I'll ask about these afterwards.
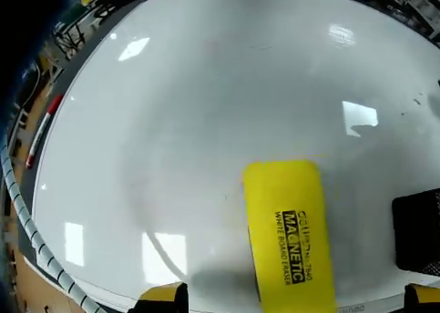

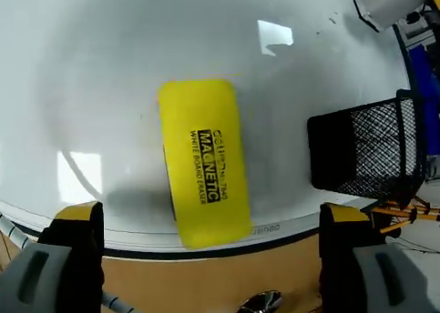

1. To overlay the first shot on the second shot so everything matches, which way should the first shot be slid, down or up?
Up.
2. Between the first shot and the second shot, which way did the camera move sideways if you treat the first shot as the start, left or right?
Right.
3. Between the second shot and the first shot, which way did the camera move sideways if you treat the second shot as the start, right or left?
Left.
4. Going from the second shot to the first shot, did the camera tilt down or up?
Up.
